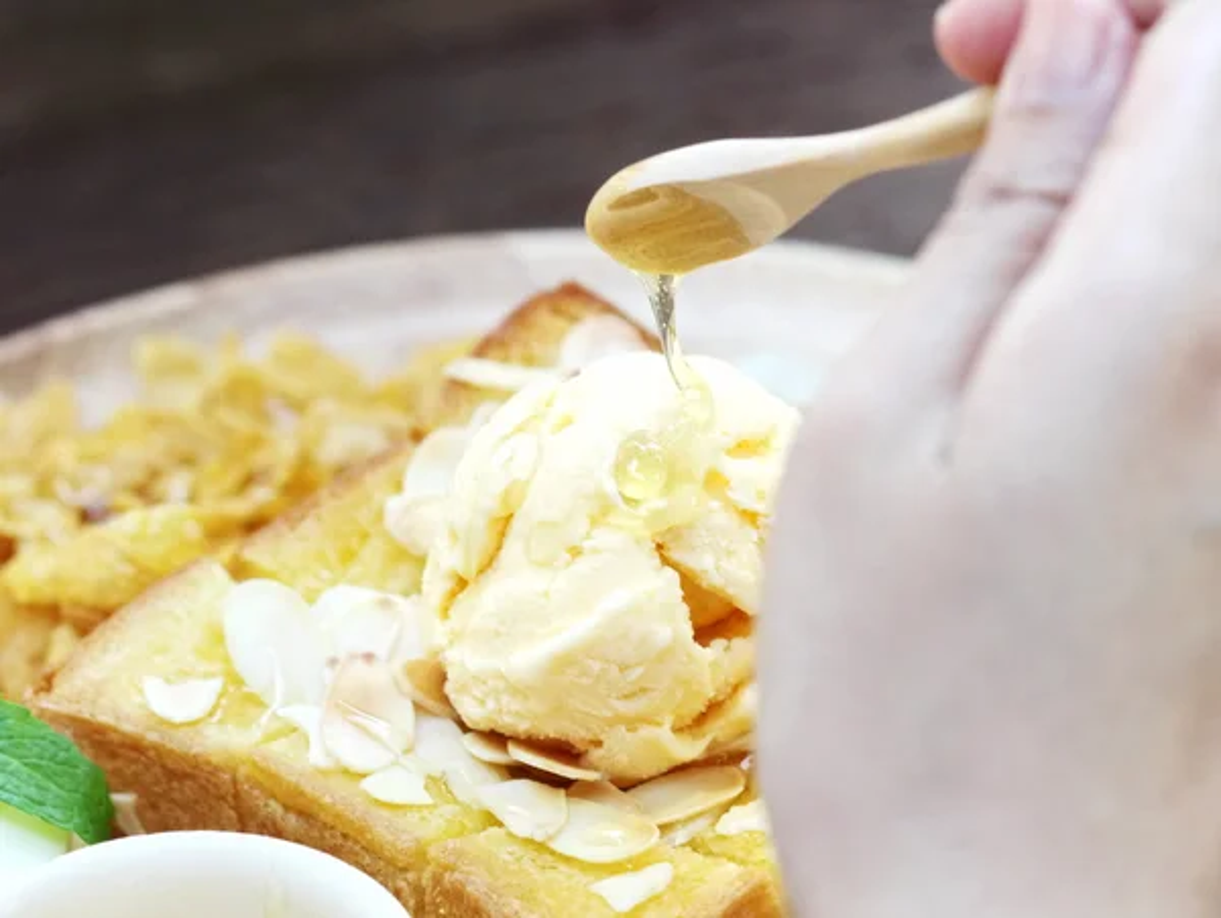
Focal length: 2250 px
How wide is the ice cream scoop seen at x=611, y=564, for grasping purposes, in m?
~0.05 m
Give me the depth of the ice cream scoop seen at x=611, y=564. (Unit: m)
~0.28 m
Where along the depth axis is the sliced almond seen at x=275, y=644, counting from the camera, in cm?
~32 cm
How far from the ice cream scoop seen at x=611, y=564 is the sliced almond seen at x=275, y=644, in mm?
~60 mm
